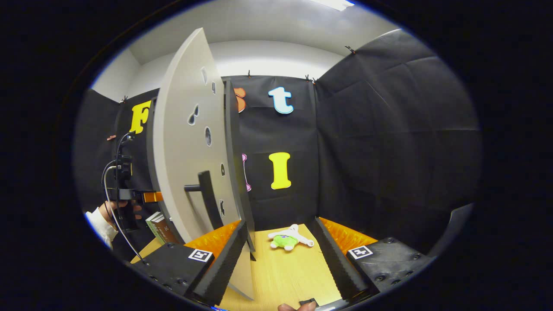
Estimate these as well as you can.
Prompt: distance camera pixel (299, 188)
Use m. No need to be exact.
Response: 1.06 metres

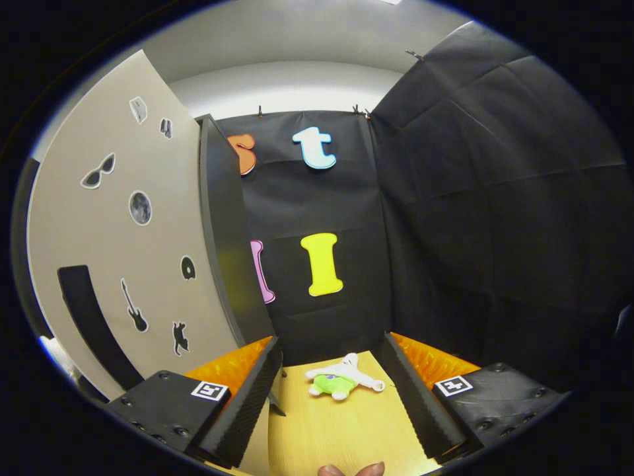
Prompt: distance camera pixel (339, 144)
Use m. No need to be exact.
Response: 0.98 metres

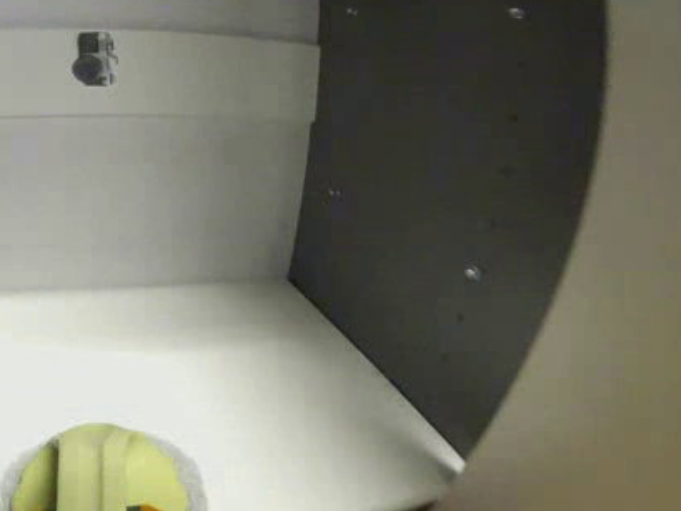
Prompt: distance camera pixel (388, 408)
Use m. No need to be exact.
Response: 0.34 metres

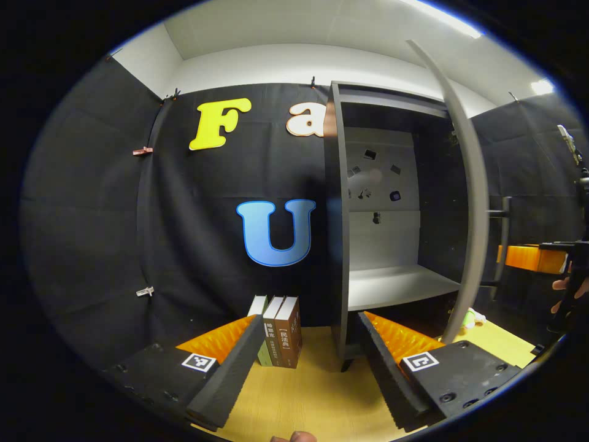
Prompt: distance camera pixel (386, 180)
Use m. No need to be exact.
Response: 0.68 metres

